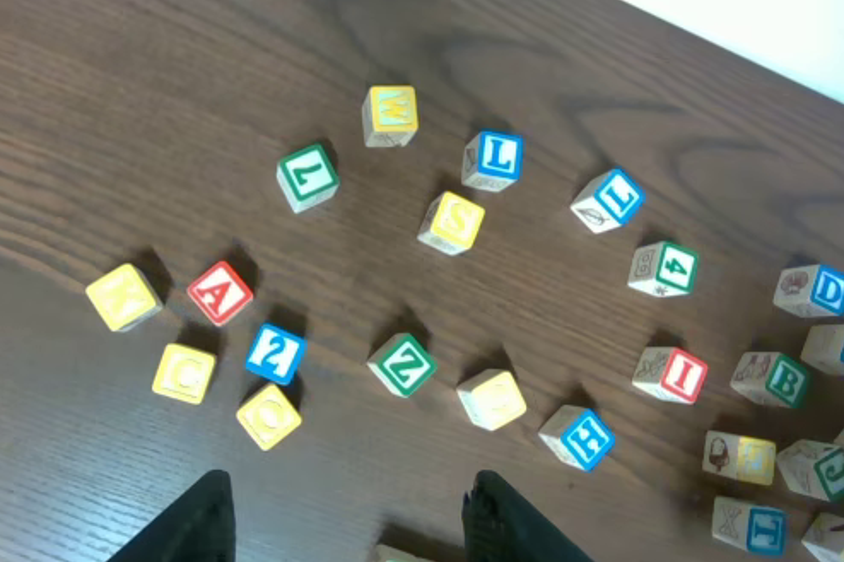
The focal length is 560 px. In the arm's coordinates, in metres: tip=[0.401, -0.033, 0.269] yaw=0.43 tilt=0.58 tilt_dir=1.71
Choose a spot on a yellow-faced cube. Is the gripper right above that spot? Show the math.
Yellow-faced cube: at (123, 298)
Going straight down, the gripper lands at: (267, 401)
Error right in the image: about -0.086 m
Error up in the image: about 0.060 m
Image right, in the arm's axes = (cos(yaw), sin(yaw)) = (cos(0.43), sin(0.43)) = (0.909, 0.417)
Image up, in the arm's axes = (-sin(yaw), cos(yaw)) = (-0.417, 0.909)
Move = error right * image right + error up * image up = -0.086 * (0.909, 0.417) + 0.060 * (-0.417, 0.909) = (-0.103, 0.019) m
New position = tip + move = (0.401, -0.033) + (-0.103, 0.019) = (0.298, -0.014) m
Distance to move = sqrt((-0.103)^2 + 0.019^2) = 0.105 m
Lined up (within 0.02 m)? 0.105 >= 0.02, so no
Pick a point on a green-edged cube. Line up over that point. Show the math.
Green-edged cube: at (310, 183)
Going straight down, the gripper lands at: (267, 401)
Error right in the image: about 0.023 m
Error up in the image: about 0.135 m
Image right, in the arm's axes = (cos(yaw), sin(yaw)) = (cos(0.43), sin(0.43)) = (0.909, 0.417)
Image up, in the arm's axes = (-sin(yaw), cos(yaw)) = (-0.417, 0.909)
Move = error right * image right + error up * image up = 0.023 * (0.909, 0.417) + 0.135 * (-0.417, 0.909) = (-0.035, 0.132) m
New position = tip + move = (0.401, -0.033) + (-0.035, 0.132) = (0.366, 0.099) m
Distance to move = sqrt((-0.035)^2 + 0.132^2) = 0.137 m
Lined up before the move (within 0.02 m)? 0.137 >= 0.02, so no
